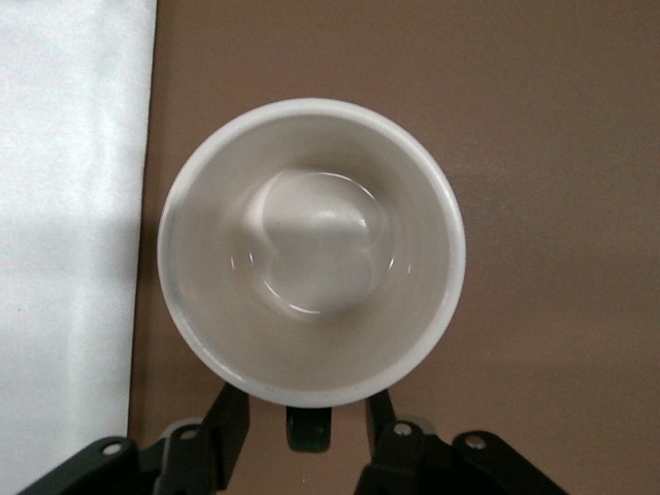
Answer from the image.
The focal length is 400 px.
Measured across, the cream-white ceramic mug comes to 9.3 centimeters.
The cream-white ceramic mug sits 20.3 centimeters from the camera.
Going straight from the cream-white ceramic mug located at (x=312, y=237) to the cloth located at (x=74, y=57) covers 15.1 centimeters.
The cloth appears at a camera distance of 20.0 centimeters.
